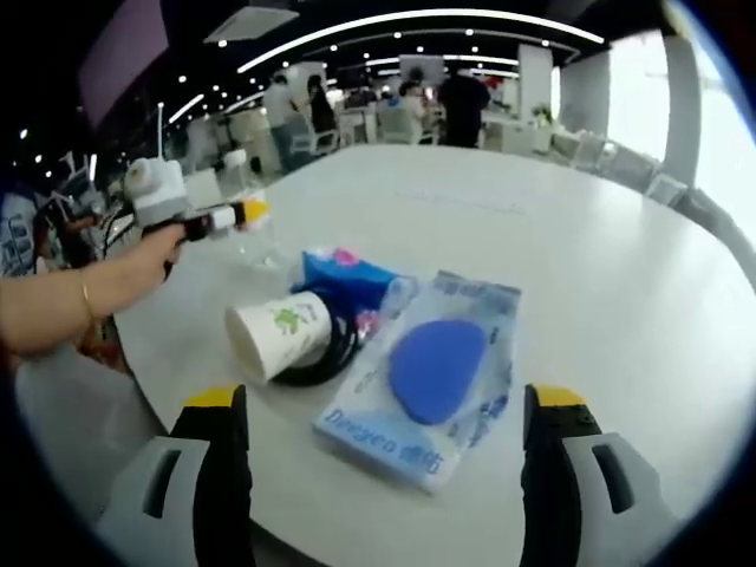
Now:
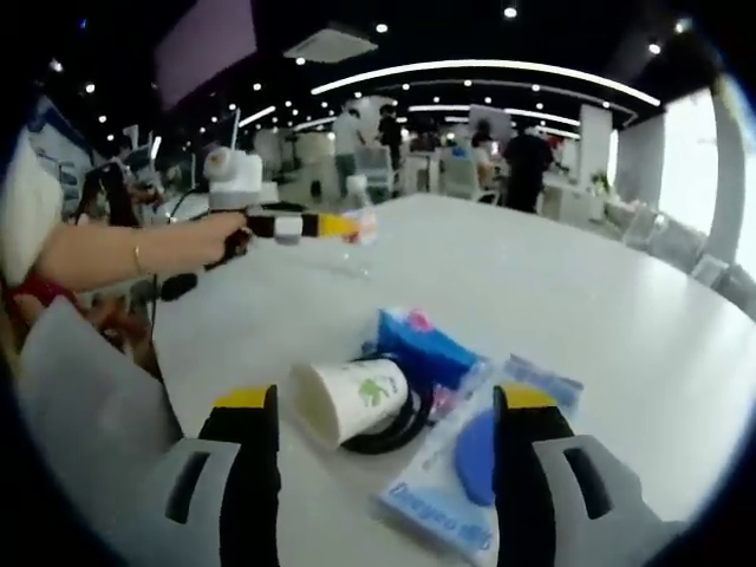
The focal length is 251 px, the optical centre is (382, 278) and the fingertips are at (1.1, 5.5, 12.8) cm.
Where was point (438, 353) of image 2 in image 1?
[358, 278]
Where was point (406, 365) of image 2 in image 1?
[331, 296]
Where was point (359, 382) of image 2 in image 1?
[275, 312]
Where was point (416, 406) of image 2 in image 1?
[343, 333]
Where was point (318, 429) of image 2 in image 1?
[250, 368]
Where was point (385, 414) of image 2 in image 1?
[310, 343]
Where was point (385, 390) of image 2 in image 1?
[303, 317]
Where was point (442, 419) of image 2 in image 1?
[369, 341]
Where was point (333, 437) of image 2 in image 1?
[261, 374]
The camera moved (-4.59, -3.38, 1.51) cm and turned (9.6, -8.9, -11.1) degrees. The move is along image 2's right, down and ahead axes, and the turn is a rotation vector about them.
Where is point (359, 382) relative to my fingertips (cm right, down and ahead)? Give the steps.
Same point in image 1: (275, 312)
Lens distortion: too large to triangulate
Estimated depth: about 17.8 cm
Right of the camera: about -1.7 cm
Down from the camera: about 7.8 cm
From the fingertips = (right, down, depth) - fingertips = (-1.7, 7.8, 17.8) - (1.1, 5.5, 12.8) = (-2.8, 2.3, 5.0) cm
Between the fingers? no
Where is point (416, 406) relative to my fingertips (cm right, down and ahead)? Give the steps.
Same point in image 1: (343, 333)
Lens distortion: too large to triangulate
Estimated depth: about 21.7 cm
Right of the camera: about 3.2 cm
Down from the camera: about 12.3 cm
From the fingertips = (right, down, depth) - fingertips = (3.2, 12.3, 21.7) - (1.1, 5.5, 12.8) = (2.1, 6.8, 8.9) cm
Between the fingers? no
